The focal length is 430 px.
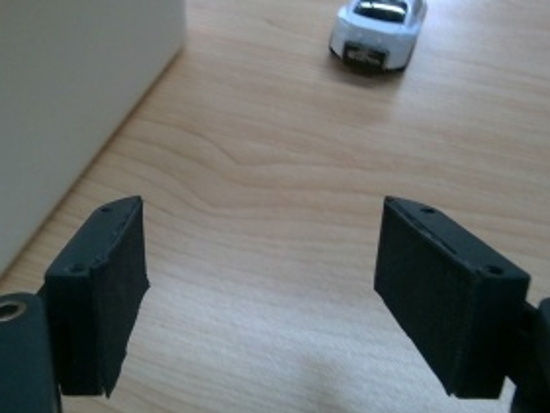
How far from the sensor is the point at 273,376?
14.0 cm

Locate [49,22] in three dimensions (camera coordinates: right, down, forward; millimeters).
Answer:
(-74, -61, 132)

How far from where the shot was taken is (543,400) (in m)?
0.069

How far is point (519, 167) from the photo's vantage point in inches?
7.72

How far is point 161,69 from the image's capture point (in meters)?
0.217

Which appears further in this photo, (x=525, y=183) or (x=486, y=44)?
(x=486, y=44)

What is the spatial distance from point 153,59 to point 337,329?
0.152 m

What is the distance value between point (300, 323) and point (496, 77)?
0.168m

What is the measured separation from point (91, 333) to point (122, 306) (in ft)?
0.041

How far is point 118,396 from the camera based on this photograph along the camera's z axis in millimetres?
133

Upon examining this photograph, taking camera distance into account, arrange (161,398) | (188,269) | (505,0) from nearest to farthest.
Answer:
(161,398) → (188,269) → (505,0)

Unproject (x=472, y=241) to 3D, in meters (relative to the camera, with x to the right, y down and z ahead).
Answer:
(0.036, 0.006, 0.083)

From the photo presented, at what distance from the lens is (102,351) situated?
0.069m

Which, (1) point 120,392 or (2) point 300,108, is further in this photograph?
(2) point 300,108

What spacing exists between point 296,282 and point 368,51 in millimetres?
120

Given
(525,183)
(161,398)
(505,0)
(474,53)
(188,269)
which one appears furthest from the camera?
(505,0)

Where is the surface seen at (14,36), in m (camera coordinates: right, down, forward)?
(-0.079, -0.052, 0.119)

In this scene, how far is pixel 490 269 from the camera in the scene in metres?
0.075

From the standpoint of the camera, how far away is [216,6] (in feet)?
0.857

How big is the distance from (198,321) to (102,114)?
99 millimetres

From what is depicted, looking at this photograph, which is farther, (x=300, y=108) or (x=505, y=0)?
(x=505, y=0)

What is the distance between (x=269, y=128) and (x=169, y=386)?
12.1 cm

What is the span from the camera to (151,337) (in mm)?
145
